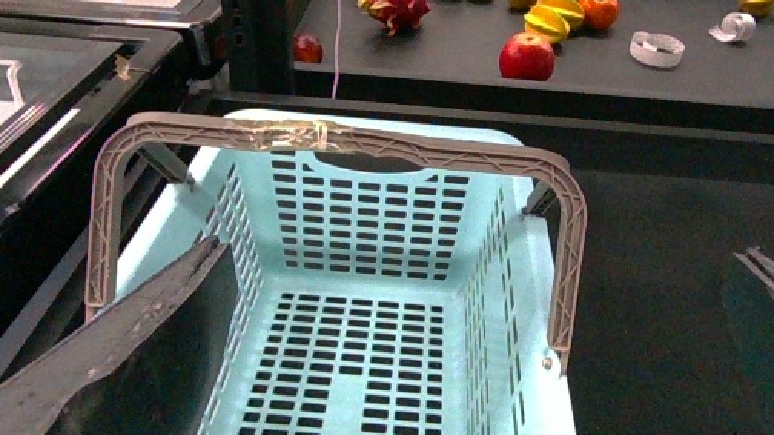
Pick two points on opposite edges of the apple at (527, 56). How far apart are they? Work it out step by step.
Physical span ≈ 9.2 cm
Opposite edges: (501, 53), (554, 59)
Span in pixels = √((554 - 501)² + (59 - 53)²) = 53 px
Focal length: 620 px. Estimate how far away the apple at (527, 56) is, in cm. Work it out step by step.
Distance = focal length · physical span / span in pixels = 620 · 9.2 / 53 = 107.6 cm
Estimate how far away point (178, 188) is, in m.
0.464
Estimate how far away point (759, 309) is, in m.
0.092
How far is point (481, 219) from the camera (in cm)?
61.2
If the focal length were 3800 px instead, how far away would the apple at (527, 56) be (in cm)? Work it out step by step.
Distance = focal length · physical span / span in pixels = 3800 · 9.2 / 53 = 659.6 cm
